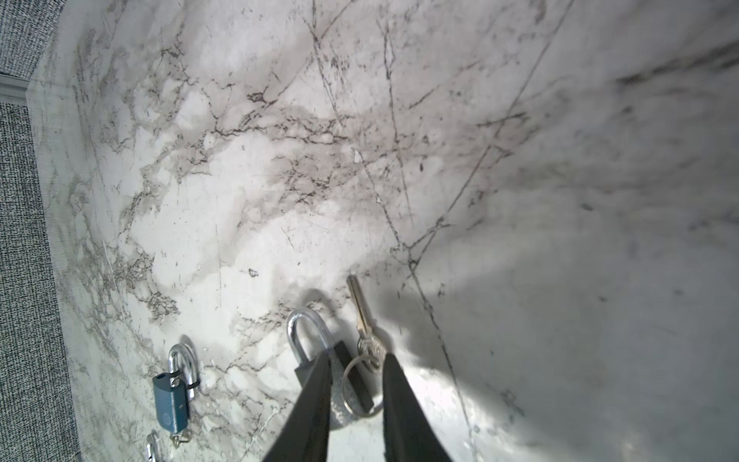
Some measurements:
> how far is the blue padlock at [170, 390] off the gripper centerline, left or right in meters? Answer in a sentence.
The left-right offset of the blue padlock at [170, 390] with respect to the end effector is 0.151 m to the left.
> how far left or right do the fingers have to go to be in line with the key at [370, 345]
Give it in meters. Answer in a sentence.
The side-to-side move that centers the gripper on the key at [370, 345] is 0.006 m to the right.
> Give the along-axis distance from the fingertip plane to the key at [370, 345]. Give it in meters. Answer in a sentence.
In the gripper's forward direction, the gap from the tips to the key at [370, 345] measures 0.015 m.
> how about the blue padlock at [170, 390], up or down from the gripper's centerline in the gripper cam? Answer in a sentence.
From the wrist cam's viewpoint, getting the tool on the blue padlock at [170, 390] means going down.
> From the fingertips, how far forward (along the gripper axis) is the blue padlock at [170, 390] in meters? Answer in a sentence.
The approach depth from the fingertips to the blue padlock at [170, 390] is about 0.070 m.
